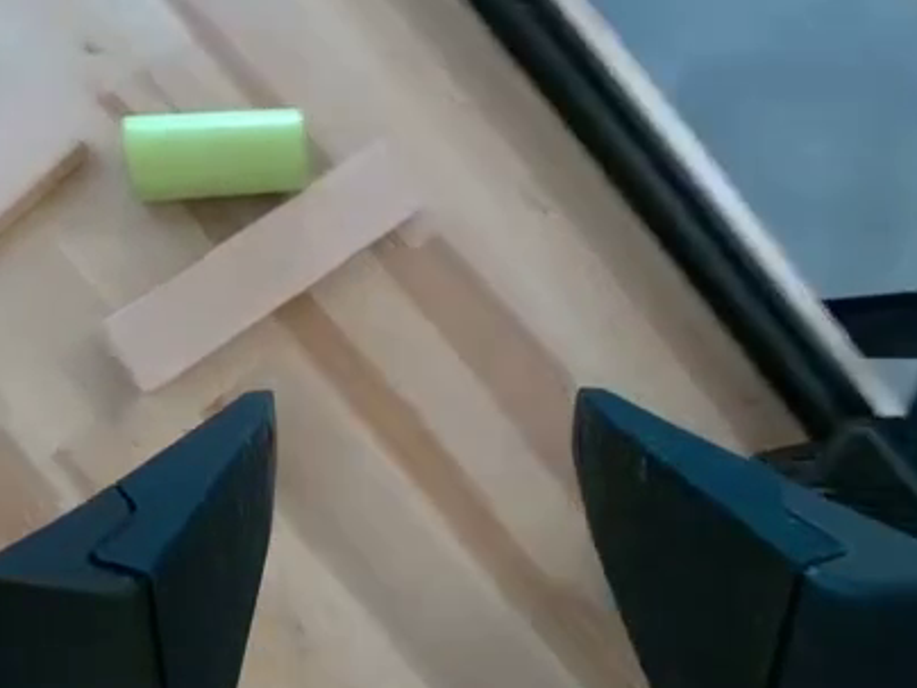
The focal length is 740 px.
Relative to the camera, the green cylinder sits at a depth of 25 cm.
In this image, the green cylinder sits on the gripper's left.
